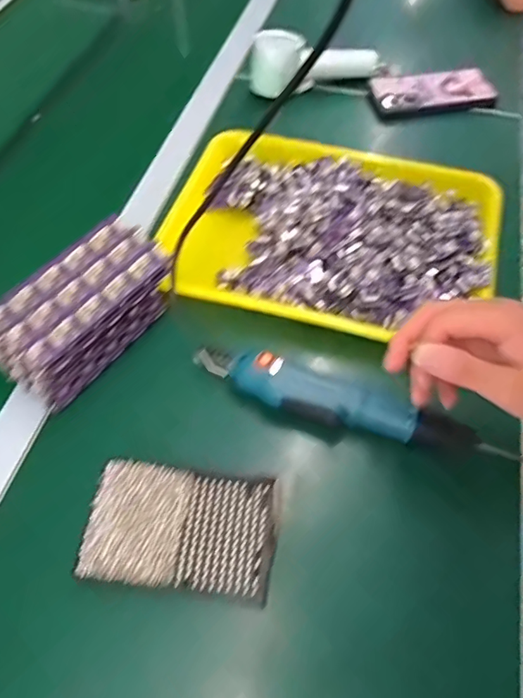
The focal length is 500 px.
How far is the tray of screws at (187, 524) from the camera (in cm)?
37.1
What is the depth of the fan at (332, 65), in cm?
67.3
